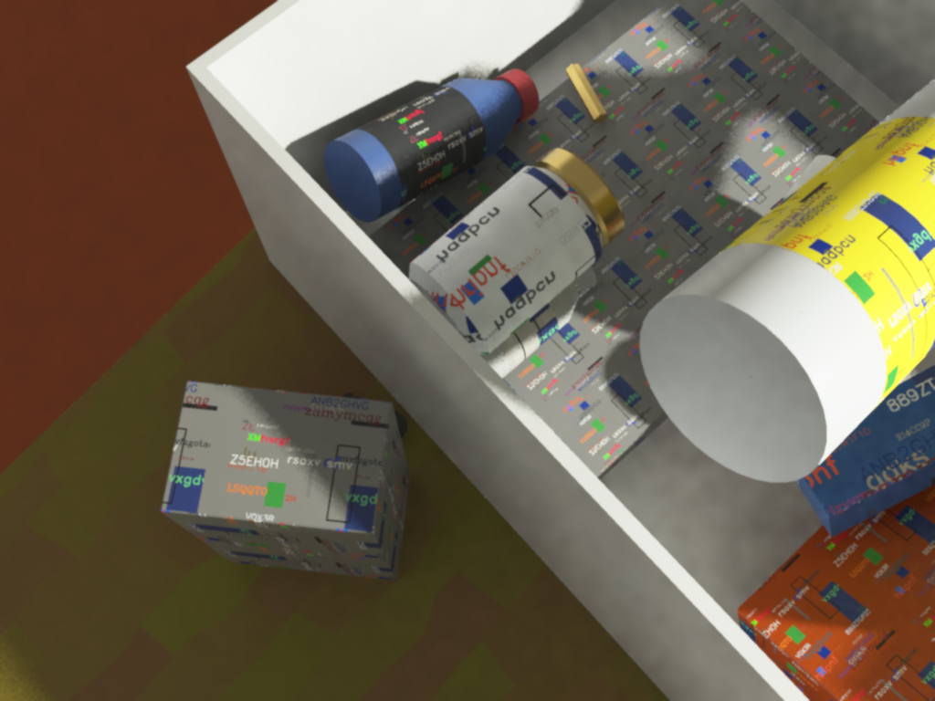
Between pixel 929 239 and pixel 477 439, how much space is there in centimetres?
23.4

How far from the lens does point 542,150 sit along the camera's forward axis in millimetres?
670

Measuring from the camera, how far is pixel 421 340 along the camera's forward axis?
1.632 ft

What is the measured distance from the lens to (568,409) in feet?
2.024

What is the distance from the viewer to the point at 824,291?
404mm

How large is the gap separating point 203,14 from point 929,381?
1.564 metres

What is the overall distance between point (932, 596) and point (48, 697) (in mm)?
487

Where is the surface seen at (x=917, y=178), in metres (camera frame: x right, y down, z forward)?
(0.183, -0.070, 0.443)

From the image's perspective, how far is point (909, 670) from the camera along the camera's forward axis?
53.7 cm

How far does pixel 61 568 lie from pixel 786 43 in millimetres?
554

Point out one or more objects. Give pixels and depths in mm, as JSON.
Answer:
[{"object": "box", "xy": [290, 479], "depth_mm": 502}, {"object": "jar", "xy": [519, 248], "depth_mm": 533}]

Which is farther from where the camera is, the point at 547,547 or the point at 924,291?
the point at 547,547

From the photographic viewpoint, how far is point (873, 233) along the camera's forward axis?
423 mm

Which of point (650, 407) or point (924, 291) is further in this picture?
point (650, 407)

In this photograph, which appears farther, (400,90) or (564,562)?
(400,90)

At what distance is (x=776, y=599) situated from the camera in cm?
57.4

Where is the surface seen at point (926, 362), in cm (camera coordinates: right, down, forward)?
(28.8, 0.8, 68.4)

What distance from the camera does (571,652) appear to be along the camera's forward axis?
62.9 centimetres
